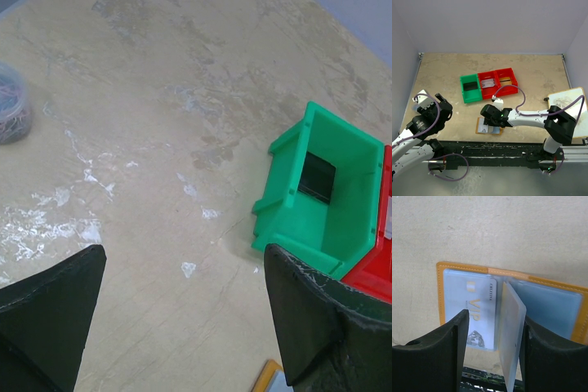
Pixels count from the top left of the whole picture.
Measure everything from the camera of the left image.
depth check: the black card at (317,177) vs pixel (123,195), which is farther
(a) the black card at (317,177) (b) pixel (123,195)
a
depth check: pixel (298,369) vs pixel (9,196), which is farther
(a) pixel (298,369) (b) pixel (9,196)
b
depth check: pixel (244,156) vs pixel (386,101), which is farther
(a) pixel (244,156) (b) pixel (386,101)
b
